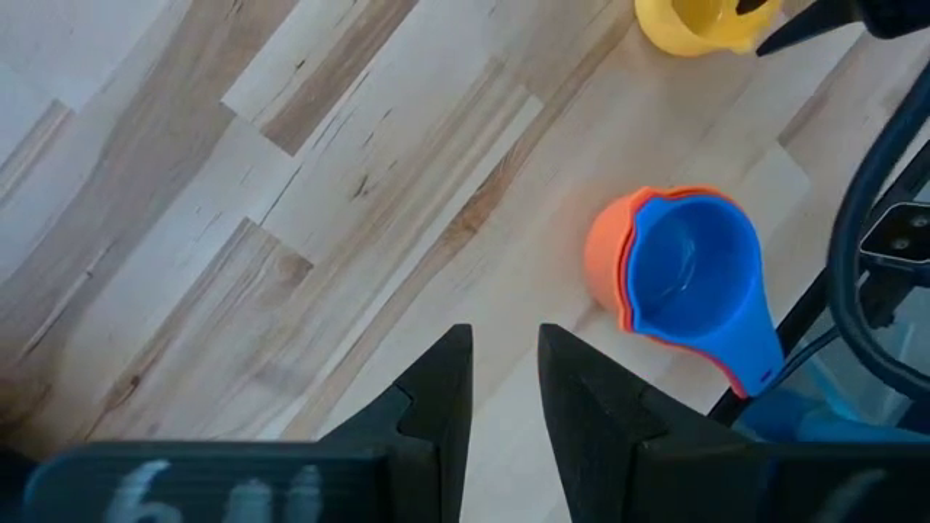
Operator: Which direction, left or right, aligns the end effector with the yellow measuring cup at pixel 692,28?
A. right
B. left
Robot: A
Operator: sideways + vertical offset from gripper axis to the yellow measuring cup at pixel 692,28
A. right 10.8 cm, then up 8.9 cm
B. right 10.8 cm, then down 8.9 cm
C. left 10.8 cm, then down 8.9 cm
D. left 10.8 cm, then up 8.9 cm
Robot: A
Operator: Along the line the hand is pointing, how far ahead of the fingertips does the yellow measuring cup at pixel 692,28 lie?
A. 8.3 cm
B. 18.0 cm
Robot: B
